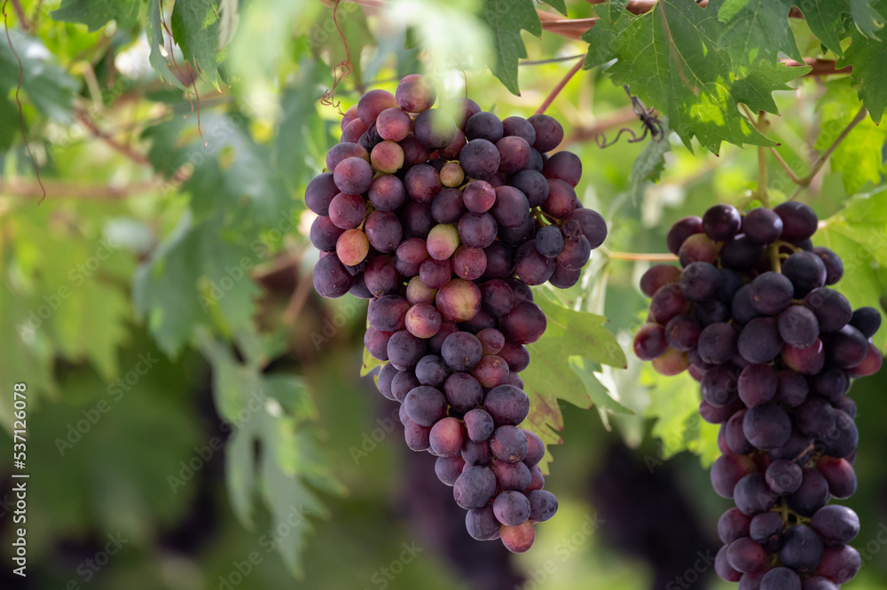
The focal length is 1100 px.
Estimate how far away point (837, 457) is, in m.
0.540
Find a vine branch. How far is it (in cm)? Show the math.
Location: (829, 151)
Endpoints: (789, 200), (865, 107)
Size in pixels = sqrt((865 - 789)^2 + (200 - 107)^2) = 120 px
Physical size ≈ 6.4 cm
Depth = focal length * physical size / size in pixels = 1100 * 6.4 / 120 = 58.7 cm
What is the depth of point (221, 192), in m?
0.810
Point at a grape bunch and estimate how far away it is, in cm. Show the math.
Location: (454, 280)
Endpoints: (415, 74), (511, 550)
Size in pixels = sqrt((511 - 415)^2 + (550 - 74)^2) = 486 px
Physical size ≈ 20.8 cm
Depth = focal length * physical size / size in pixels = 1100 * 20.8 / 486 = 47.1 cm
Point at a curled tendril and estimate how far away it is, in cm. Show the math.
Location: (644, 120)
Endpoints: (598, 145), (655, 115)
Size in pixels = sqrt((655 - 598)^2 + (145 - 115)^2) = 64 px
Physical size ≈ 3.4 cm
Depth = focal length * physical size / size in pixels = 1100 * 3.4 / 64 = 58.4 cm
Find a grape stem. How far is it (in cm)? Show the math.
Location: (762, 162)
Endpoints: (761, 111), (765, 206)
Size in pixels = sqrt((765 - 761)^2 + (206 - 111)^2) = 95 px
Physical size ≈ 5.1 cm
Depth = focal length * physical size / size in pixels = 1100 * 5.1 / 95 = 59.1 cm
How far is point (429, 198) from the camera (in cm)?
46.9
